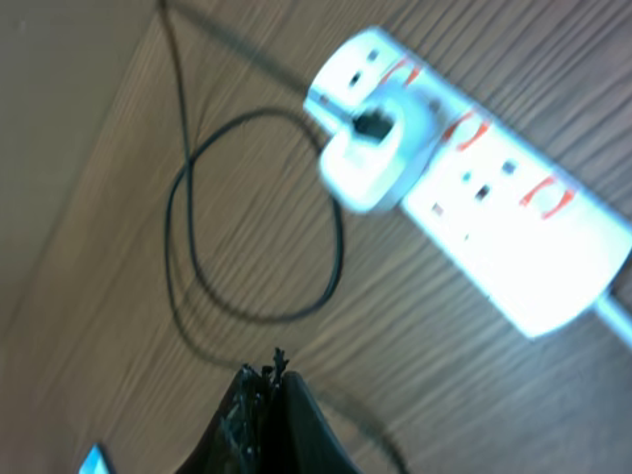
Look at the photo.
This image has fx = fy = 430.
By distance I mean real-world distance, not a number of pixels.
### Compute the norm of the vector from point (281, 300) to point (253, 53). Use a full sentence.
The straight-line distance between point (281, 300) and point (253, 53) is 212 mm.

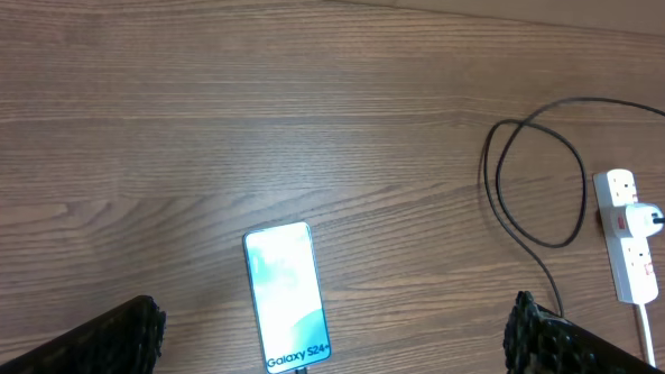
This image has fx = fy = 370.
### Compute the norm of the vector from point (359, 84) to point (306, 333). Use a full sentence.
The straight-line distance between point (359, 84) and point (306, 333) is 317 mm.

